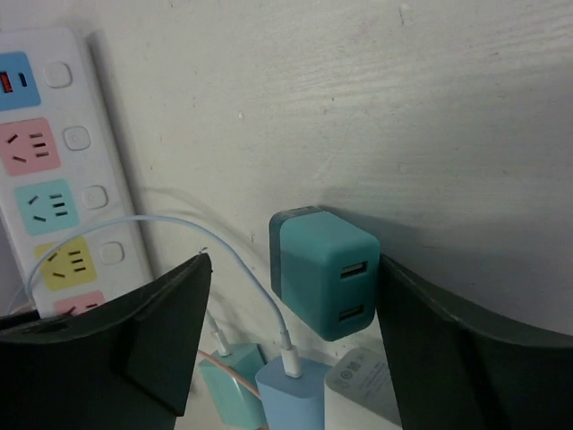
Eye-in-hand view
(1) At what distance from the camera does the teal plug seen at (324, 273) appear? No need to be exact. Don't use digits.
Solution: twelve centimetres
(2) For this image, determine the depth of pixel (404, 390). No need to be exact. Don't use digits.
Solution: eleven centimetres
(3) How much depth separates pixel (398, 247) from pixel (269, 152)? No need to be exact. Don't use digits.
Solution: three centimetres
(4) pixel (558, 175) further than 5 centimetres from cam
(yes/no)
Solution: yes
(5) Is pixel (499, 137) nearer than 5 centimetres to the camera or not? (yes/no)
Solution: no
